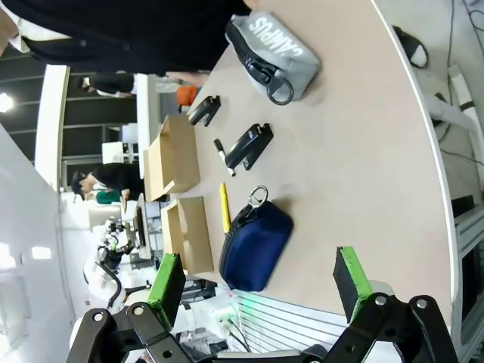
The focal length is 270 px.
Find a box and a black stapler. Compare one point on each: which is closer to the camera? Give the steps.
Box: pixel (184, 219), depth ≈ 82.7 cm
Black stapler: pixel (249, 147), depth ≈ 50.9 cm
Comparison: 50.9 < 82.7
Closer: black stapler
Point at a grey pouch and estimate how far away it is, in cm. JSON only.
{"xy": [281, 66], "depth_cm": 34.7}
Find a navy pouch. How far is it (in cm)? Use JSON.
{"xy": [258, 236], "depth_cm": 45.5}
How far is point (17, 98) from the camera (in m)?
4.153
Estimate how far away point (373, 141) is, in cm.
30.0
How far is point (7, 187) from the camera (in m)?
2.516
